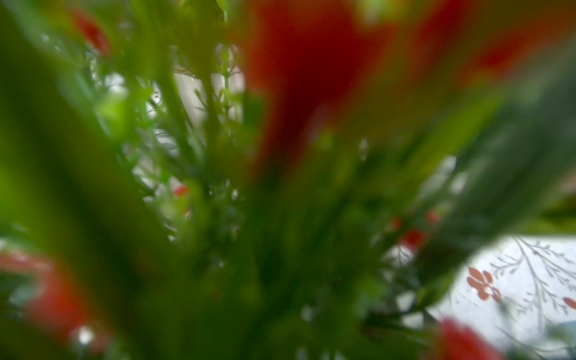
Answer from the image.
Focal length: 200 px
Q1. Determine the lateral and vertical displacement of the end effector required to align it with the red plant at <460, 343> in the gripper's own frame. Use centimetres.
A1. 10.4 to the right, 4.5 down

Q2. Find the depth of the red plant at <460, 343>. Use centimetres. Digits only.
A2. 11.7

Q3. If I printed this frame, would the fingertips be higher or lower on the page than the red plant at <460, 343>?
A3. higher

